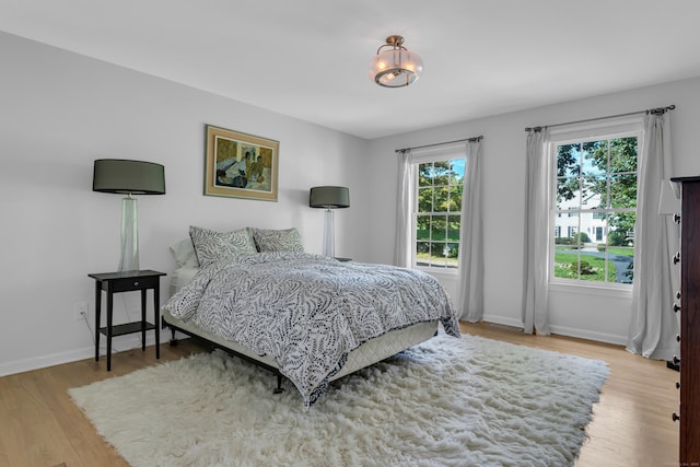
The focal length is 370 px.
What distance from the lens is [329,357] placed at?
208 centimetres

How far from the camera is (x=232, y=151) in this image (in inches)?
157

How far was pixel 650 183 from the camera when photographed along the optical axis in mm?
3396

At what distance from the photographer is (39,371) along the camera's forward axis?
9.02 feet

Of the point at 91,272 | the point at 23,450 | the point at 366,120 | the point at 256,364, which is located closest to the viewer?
the point at 23,450

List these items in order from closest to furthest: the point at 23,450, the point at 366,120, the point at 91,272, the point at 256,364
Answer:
the point at 23,450 → the point at 256,364 → the point at 91,272 → the point at 366,120

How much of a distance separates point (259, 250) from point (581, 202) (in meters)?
3.47

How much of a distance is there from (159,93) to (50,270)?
5.88 feet

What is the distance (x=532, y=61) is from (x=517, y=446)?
2827 mm

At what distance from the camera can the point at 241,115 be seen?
4.08 meters

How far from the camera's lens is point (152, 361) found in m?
2.96

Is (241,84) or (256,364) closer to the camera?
(256,364)

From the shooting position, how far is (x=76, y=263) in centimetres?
299

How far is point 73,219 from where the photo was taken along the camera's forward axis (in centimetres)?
297

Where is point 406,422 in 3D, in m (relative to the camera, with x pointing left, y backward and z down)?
(-0.31, -2.02, 1.04)

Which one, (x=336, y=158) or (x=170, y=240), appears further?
(x=336, y=158)

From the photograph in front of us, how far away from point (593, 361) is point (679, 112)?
238cm

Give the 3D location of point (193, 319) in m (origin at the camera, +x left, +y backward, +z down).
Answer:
(1.24, -2.90, 0.69)

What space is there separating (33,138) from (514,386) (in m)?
3.96

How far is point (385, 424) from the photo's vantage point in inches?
78.5

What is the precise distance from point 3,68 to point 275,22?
2019 mm

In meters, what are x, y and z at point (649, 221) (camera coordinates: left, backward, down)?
(-2.78, -3.40, -0.11)

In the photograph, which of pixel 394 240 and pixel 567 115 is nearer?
pixel 567 115
